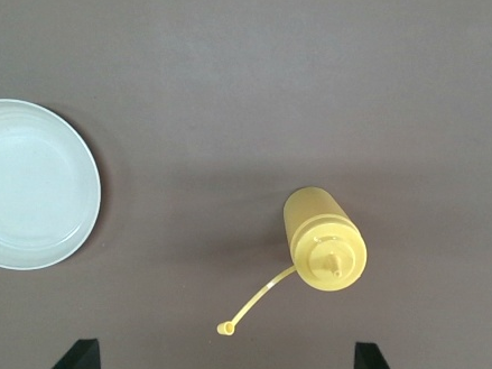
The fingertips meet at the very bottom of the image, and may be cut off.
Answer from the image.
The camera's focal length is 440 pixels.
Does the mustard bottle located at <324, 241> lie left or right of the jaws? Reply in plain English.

The mustard bottle located at <324, 241>? right.

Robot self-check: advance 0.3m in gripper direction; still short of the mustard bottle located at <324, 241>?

no

